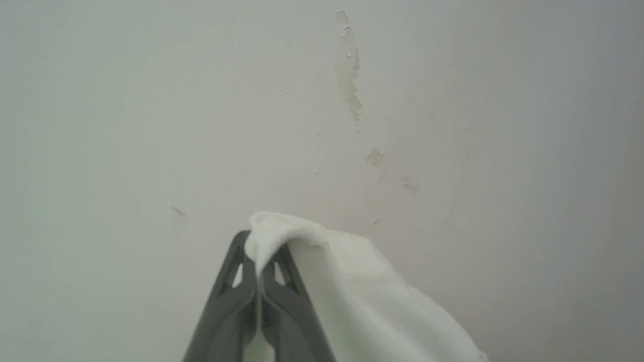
Give the depth of the spot at (x=101, y=168) relative to the camera. Report lengths in inches.

9.2 in.

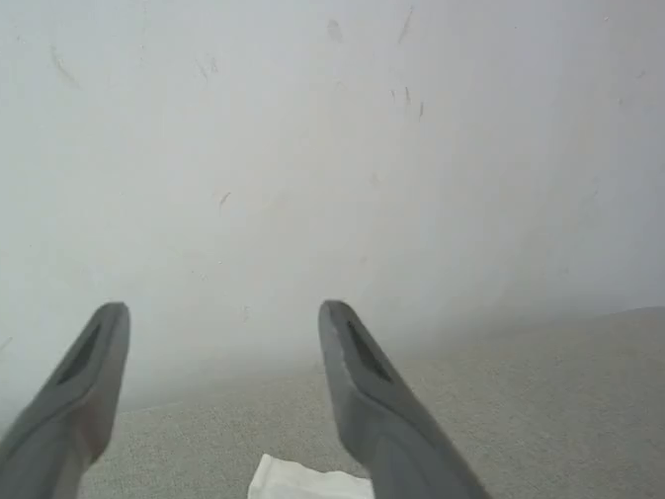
Give the depth of the spot at (x=360, y=277) relative to the camera. Report lengths in inches.

19.8 in.

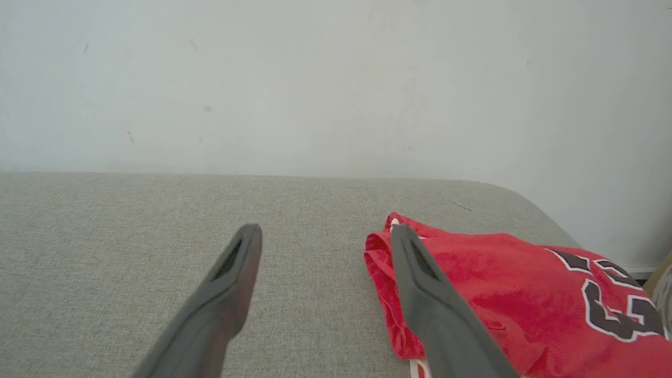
Give the depth of the garment at (x=530, y=296) relative to the camera. Report lengths in inches.

8.8 in.

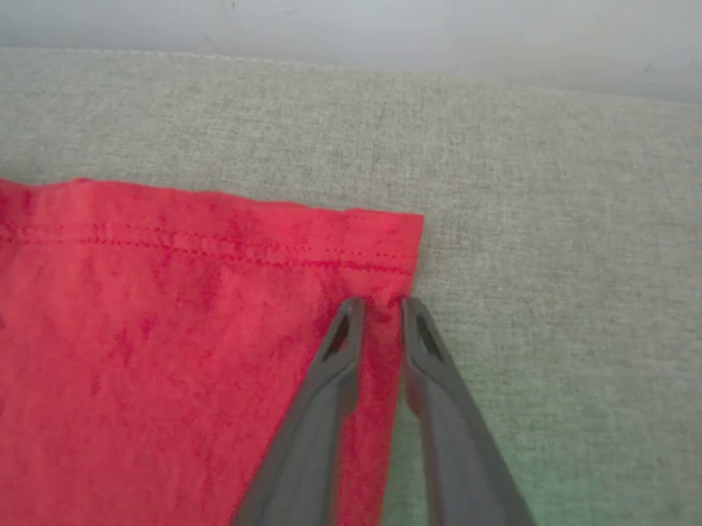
Give the depth of the pale wall at (x=385, y=28) relative to the camera. Report lengths in inches.

8.1 in.

